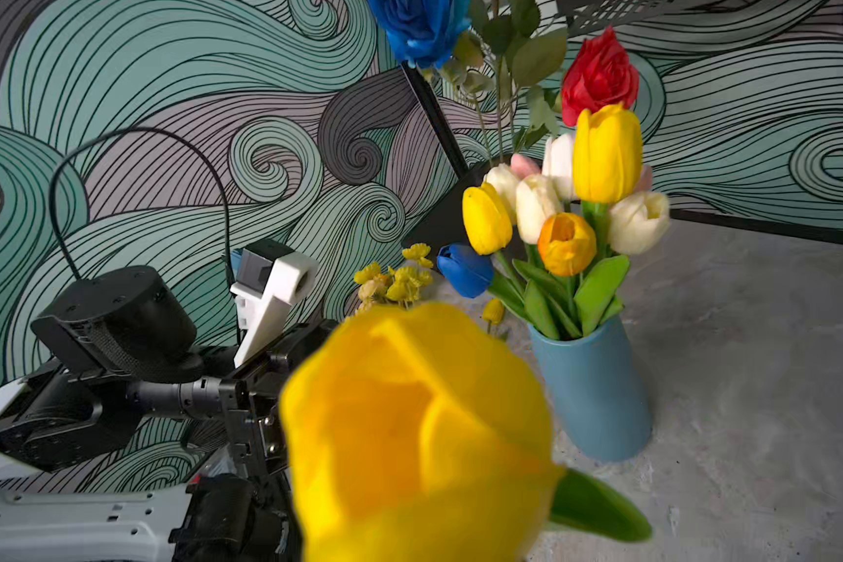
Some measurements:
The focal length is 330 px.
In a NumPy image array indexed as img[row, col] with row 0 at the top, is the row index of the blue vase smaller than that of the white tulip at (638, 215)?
no
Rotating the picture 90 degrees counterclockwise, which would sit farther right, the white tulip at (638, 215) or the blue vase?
the blue vase
